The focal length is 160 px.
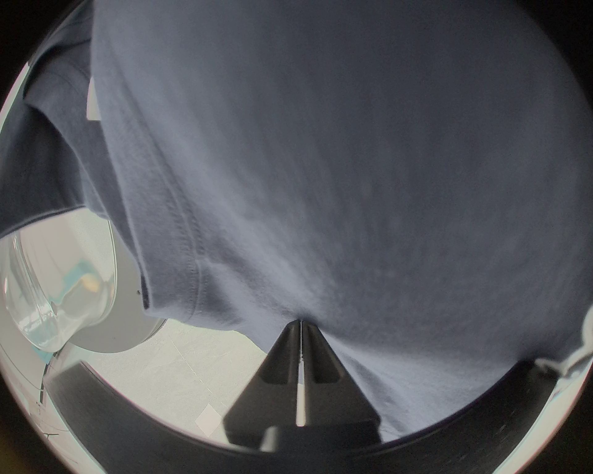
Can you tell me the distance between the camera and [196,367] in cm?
33.4

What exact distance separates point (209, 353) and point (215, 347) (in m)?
0.028

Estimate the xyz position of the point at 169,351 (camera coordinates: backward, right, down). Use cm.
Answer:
(-40.3, -46.4, 41.9)

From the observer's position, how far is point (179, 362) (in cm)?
35.7

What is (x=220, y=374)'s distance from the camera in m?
0.309

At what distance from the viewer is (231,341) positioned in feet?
1.289

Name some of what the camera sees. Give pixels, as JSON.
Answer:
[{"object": "shirt", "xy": [346, 172]}]

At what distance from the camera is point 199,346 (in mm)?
399

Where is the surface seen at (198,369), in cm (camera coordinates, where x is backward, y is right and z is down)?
(-32.8, -28.1, 38.4)

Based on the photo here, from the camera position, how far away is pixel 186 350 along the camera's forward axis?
0.394 m

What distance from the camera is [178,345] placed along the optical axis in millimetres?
418
